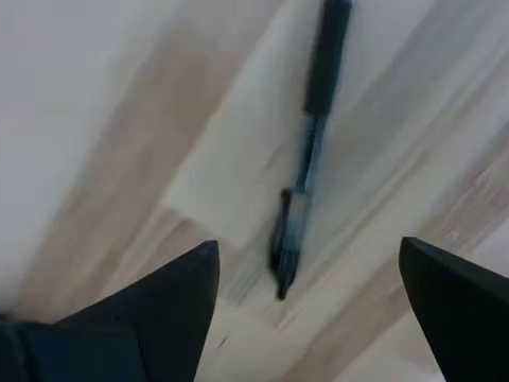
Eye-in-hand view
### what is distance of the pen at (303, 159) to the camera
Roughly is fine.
6 inches.

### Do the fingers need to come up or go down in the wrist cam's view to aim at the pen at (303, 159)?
Up.

